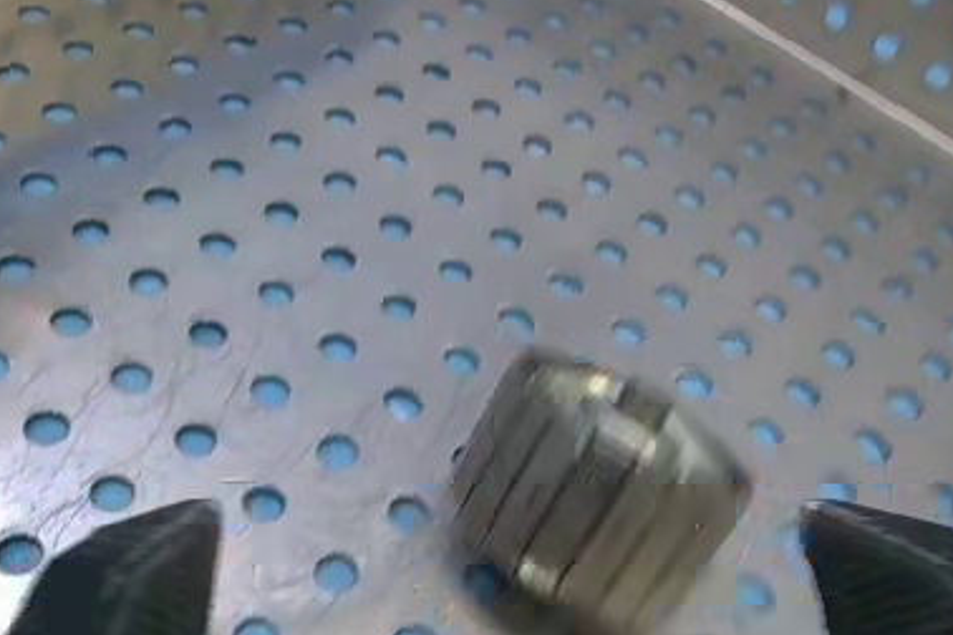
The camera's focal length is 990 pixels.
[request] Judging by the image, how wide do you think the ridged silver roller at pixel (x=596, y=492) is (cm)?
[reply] 3.5 centimeters
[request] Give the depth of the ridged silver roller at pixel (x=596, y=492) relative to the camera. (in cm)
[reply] 12.1 centimeters
